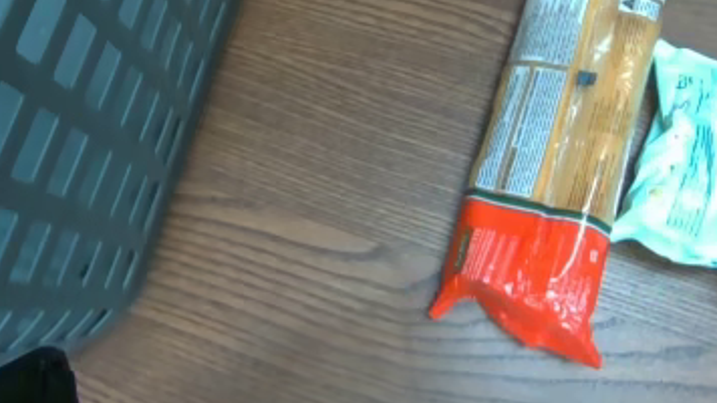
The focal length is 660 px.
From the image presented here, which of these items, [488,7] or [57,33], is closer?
[57,33]

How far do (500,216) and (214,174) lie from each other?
17.1 centimetres

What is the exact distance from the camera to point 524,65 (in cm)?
35.5

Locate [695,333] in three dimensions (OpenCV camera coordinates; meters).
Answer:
(0.179, 0.070, 0.339)

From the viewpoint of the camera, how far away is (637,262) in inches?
13.78

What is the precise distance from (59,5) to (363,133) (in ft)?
0.65

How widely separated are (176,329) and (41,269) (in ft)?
0.41

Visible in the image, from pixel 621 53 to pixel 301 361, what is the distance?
0.785ft

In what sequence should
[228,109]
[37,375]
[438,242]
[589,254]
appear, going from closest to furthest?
[37,375] < [589,254] < [438,242] < [228,109]

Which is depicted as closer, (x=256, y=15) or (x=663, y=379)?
(x=663, y=379)

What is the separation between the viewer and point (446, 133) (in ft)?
1.25

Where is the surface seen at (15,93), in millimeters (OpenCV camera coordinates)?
(-109, -35, 214)

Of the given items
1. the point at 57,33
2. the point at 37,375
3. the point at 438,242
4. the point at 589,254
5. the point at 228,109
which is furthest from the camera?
the point at 228,109

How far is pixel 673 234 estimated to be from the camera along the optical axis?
0.32 metres

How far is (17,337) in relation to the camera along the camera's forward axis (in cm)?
26.6

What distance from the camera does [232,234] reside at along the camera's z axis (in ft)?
1.27

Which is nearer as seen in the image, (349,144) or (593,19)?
(593,19)

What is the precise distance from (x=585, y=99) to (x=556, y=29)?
0.04 m

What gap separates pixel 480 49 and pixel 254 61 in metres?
0.14

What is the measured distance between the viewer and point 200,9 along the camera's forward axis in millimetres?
343

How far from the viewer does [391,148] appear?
0.38 meters

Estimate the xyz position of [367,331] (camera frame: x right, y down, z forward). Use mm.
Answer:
(6, 70, 363)

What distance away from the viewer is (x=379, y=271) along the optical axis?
1.212 ft
